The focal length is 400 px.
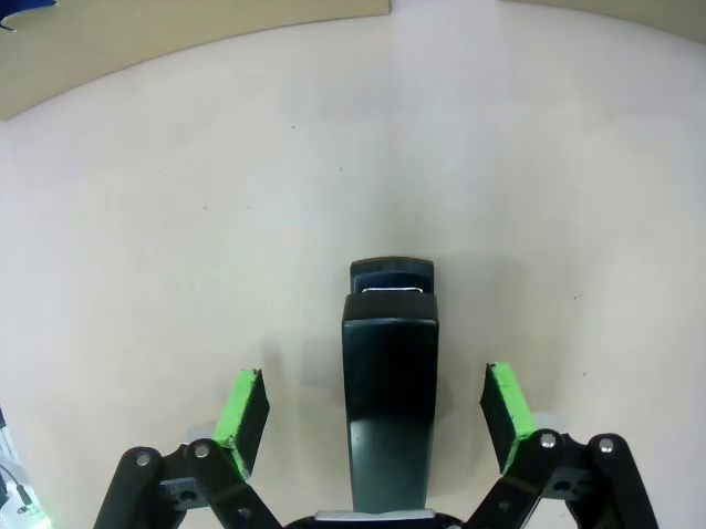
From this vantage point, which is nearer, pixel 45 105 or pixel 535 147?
pixel 535 147

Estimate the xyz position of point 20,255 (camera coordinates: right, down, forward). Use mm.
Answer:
(-202, -7, 182)

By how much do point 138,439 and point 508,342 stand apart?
0.199 m

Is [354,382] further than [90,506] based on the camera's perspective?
No

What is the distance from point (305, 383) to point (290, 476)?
5.4cm

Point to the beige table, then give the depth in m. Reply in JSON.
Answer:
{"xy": [166, 220], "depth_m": 0.166}

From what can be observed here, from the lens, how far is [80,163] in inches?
6.63

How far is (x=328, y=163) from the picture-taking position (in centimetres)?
15.5

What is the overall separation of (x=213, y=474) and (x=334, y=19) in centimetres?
16.9

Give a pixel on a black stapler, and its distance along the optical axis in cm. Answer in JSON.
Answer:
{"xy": [388, 376], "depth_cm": 11.1}

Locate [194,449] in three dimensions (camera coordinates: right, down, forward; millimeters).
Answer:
(-43, 49, 93)

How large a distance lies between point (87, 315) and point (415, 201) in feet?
0.577

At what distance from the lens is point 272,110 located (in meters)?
0.154

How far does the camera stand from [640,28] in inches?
5.03

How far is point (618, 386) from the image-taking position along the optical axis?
0.495ft

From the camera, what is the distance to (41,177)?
0.568 ft

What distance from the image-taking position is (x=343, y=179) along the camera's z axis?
15.5cm

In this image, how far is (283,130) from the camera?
15.5cm

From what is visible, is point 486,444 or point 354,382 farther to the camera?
point 486,444
